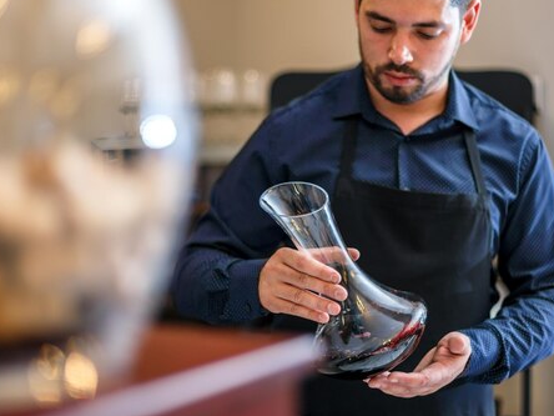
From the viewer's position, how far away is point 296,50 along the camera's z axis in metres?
3.29

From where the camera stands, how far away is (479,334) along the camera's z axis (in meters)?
1.61

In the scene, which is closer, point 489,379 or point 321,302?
point 321,302

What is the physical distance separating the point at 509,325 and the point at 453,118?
0.36 m

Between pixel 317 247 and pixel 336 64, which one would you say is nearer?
pixel 317 247

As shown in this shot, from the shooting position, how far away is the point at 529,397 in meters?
2.27

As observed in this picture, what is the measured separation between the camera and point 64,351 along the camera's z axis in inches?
15.2

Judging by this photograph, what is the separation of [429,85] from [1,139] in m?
1.39

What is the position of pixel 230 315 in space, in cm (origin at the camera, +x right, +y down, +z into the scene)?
(-7, 17, 168)

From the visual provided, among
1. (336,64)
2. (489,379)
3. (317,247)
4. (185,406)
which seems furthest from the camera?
(336,64)

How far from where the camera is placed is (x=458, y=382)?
1.64m

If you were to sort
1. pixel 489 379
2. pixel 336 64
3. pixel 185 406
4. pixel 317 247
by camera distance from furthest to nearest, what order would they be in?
pixel 336 64, pixel 489 379, pixel 317 247, pixel 185 406

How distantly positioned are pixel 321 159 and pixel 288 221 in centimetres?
54

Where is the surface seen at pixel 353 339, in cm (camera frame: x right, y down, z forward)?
(10, 17, 133)

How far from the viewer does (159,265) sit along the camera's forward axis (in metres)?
0.43

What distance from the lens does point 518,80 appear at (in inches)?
87.6

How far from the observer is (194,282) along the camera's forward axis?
5.68 ft

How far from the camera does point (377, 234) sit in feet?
5.70

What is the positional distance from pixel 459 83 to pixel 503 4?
2.37ft

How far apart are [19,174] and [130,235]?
5 cm

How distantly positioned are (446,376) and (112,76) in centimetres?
115

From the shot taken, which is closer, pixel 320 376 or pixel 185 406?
pixel 185 406

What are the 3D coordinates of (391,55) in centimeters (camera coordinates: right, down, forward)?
(18, -24, 167)
